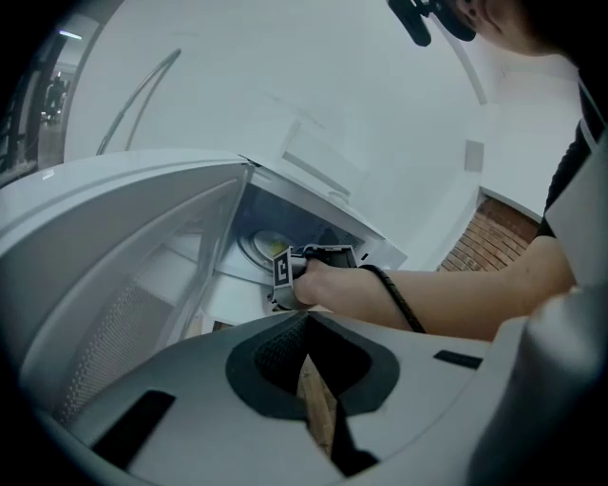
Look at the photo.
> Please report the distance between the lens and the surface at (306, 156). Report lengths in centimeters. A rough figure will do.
47
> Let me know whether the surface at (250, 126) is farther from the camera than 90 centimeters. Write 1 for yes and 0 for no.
0
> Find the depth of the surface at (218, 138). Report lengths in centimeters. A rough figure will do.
38
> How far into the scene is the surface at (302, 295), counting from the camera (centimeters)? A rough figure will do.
21
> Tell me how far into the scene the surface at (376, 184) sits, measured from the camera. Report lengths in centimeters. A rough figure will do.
59
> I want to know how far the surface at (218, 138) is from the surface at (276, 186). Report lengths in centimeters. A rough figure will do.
41
